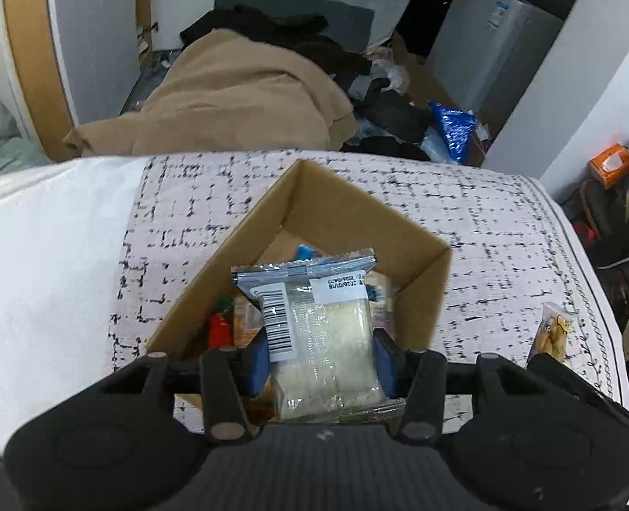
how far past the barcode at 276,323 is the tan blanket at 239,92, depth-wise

43.5 centimeters

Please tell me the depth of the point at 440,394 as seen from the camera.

6.8 centimeters

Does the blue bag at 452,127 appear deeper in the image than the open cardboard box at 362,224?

yes

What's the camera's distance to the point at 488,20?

92.3 centimeters

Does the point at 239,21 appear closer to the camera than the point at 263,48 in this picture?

no

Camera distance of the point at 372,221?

28.5 centimeters

